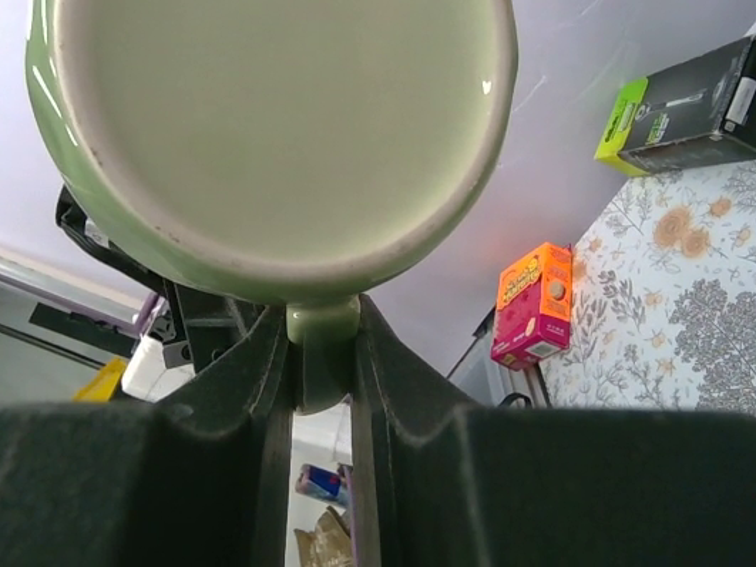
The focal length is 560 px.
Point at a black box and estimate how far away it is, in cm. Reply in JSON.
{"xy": [711, 110], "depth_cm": 49.9}
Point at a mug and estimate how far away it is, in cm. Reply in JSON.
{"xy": [271, 69], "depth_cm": 8.6}
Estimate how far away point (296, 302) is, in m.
0.10
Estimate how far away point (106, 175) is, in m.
0.08
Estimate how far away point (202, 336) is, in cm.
22.0
